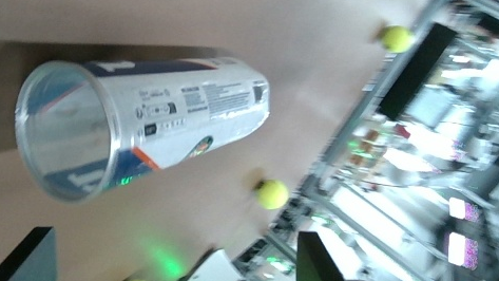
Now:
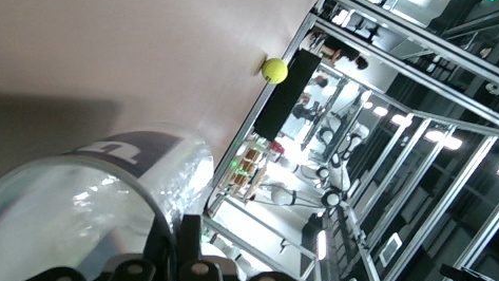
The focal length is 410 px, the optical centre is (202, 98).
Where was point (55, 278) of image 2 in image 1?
on the gripper
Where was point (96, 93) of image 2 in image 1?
[192, 25]
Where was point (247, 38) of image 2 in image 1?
out of view
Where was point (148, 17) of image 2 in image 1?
out of view
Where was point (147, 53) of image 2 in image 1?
out of view
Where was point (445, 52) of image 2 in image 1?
out of view
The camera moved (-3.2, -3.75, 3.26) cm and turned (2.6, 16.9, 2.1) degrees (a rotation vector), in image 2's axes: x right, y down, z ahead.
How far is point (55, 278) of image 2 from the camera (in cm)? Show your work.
Match in image 1: it moves with the camera, so can't triangulate
Depth by eye ≈ 11.2 cm
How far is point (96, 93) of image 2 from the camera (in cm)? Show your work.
Match in image 1: (192, 25)
Lens distortion: small
Corrected for the turn = (192, 25) rotated by (-2.6, -16.9, -2.1) degrees = (64, 44)
Parallax in y = 44 − 93 = -49 px
Pixels from centre = 44 − 98 = -54 px
Depth = (focal length × move down − pixels from centre × move ahead) ÷ parallax = (410 × (-3.75) − (-54) × 3.26) ÷ (-49) = (-1537.5 − (-176.04)) ÷ (-49) = -1361.46 ÷ (-49) = 27.8 cm
